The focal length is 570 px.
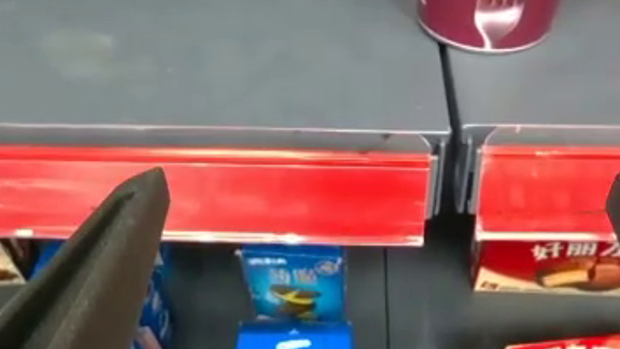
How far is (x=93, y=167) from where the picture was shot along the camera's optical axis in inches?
9.65

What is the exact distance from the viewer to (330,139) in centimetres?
23.9

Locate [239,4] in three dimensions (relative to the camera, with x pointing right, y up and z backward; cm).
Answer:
(-3.6, 8.8, -30.5)

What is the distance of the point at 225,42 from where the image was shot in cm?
28.4

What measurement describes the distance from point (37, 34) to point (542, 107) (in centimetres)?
24.4

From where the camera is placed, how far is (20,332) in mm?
82

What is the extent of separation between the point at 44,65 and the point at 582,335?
0.575 m

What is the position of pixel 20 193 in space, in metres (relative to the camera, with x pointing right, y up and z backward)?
(-0.124, -0.009, -0.254)

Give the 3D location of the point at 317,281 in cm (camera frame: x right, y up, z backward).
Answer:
(0.8, -10.9, -57.7)

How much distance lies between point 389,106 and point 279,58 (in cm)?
6.0

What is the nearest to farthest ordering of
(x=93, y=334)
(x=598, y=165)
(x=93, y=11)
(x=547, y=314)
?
(x=93, y=334) → (x=598, y=165) → (x=93, y=11) → (x=547, y=314)

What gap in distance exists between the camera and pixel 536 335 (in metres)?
0.601

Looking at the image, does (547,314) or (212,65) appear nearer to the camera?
(212,65)

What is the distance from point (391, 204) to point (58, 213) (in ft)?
0.478

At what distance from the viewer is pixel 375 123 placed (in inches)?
9.50

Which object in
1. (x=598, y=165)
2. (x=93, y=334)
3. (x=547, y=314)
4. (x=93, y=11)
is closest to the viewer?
(x=93, y=334)

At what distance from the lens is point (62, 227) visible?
0.260 metres

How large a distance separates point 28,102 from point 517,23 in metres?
0.220

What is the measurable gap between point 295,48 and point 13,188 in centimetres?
13.9

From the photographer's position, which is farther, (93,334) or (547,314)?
(547,314)

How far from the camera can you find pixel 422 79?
258 mm

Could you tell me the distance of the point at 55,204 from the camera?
10.04 inches
